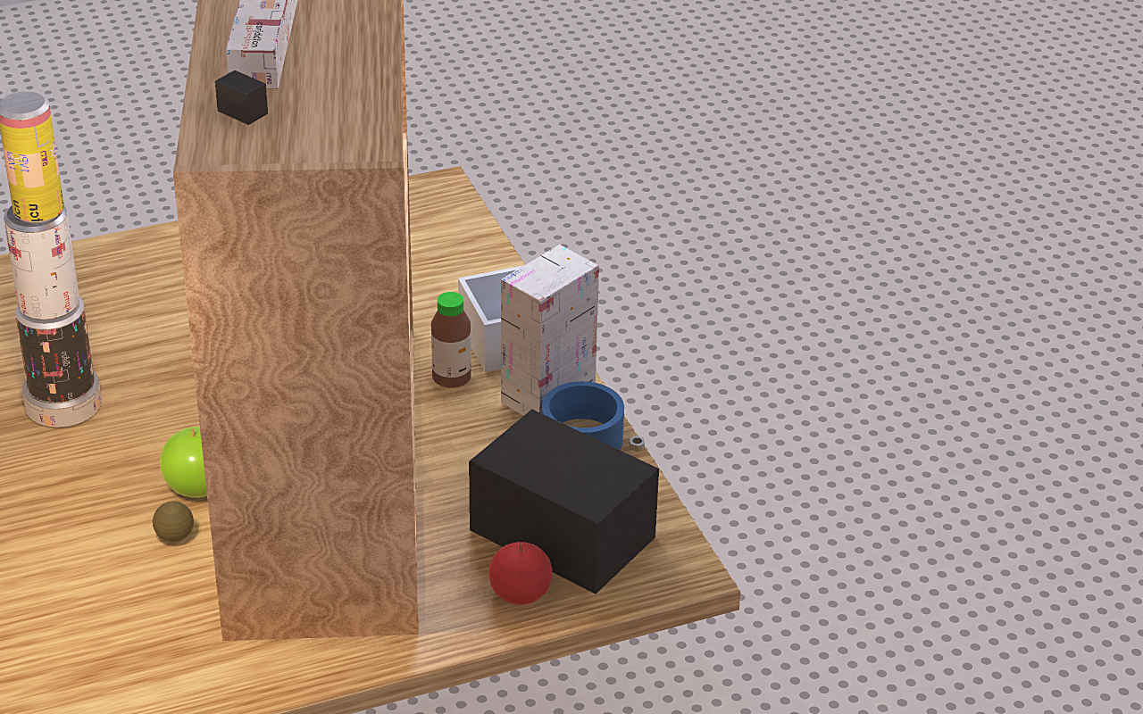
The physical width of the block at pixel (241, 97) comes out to 0.05 meters.
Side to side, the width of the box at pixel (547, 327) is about 0.11 meters.
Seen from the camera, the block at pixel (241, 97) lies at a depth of 1.95 meters.
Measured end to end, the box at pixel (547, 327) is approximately 0.16 meters.
